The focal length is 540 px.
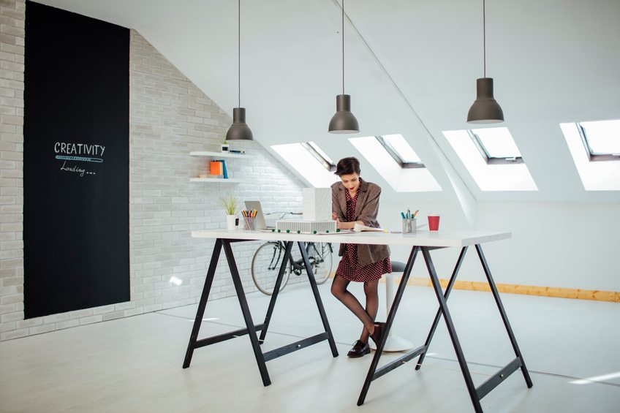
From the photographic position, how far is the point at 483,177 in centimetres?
635

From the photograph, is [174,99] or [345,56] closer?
[345,56]

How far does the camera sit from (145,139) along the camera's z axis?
5543 millimetres

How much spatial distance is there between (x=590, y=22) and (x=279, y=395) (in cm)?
329

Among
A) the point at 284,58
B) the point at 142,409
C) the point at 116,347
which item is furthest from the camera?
the point at 284,58

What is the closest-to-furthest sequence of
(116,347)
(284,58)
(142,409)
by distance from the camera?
(142,409)
(116,347)
(284,58)

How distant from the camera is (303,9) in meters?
4.54

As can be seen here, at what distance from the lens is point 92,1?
4.71 metres

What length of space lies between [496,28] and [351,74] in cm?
146

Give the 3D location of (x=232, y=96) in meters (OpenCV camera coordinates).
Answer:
(-0.88, -1.25, 6.14)

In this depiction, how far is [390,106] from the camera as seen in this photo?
5.42 meters

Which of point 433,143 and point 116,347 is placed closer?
point 116,347

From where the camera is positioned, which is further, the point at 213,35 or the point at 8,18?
the point at 213,35

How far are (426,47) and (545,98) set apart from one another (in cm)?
114

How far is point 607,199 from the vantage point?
5.68 m

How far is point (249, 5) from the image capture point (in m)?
4.68

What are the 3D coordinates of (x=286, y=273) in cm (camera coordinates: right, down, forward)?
(-29, 81, 662)

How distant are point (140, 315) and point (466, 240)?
3754 mm

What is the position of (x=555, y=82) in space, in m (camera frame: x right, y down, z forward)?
(2.02, -1.02, 4.48)

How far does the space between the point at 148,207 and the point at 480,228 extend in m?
3.88

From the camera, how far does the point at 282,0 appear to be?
177 inches

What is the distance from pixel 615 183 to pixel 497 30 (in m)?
2.41

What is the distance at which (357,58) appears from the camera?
4.92 metres
